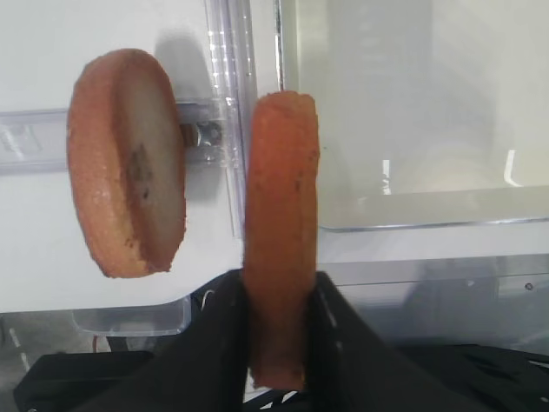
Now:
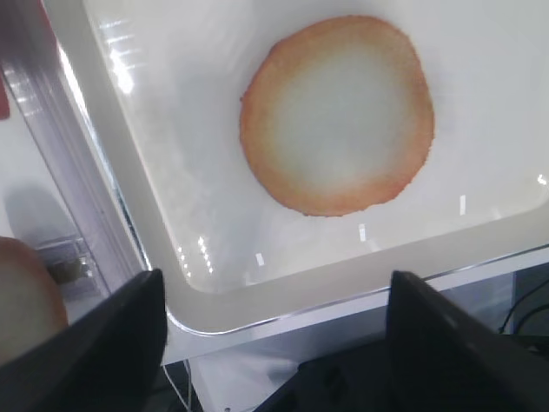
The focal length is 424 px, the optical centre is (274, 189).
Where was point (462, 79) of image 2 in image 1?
out of view
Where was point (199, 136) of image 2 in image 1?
[356, 13]
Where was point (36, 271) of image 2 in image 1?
[173, 119]
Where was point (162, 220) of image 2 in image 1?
hidden
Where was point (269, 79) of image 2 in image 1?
out of view
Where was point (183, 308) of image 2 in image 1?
hidden
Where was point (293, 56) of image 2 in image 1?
out of view
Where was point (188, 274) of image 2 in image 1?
hidden
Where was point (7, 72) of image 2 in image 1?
out of view
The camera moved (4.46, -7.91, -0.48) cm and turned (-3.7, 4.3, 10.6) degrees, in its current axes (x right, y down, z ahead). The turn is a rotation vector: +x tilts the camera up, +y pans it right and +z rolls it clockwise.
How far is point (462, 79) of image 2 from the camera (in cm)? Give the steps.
Same point in image 1: out of view, so can't triangulate
Depth ~ 21.9 cm
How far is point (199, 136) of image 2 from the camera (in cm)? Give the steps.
Same point in image 1: (356, 13)
Lens distortion: small
With the camera's turn undone = (356, 13) rotated by (3.7, -4.3, -10.6) degrees = (289, -28)
Shift in y = -28 - 136 = -164 px
Pixels from centre = -28 - 189 = -217 px
Depth = (focal length * move down - pixels from centre * move ahead) / shift = (424 * (-7.91) - (-217) * (-0.48)) / (-164) = (-3353.84 - 104.16) / (-164) = -3458 / (-164) = 21.1 cm
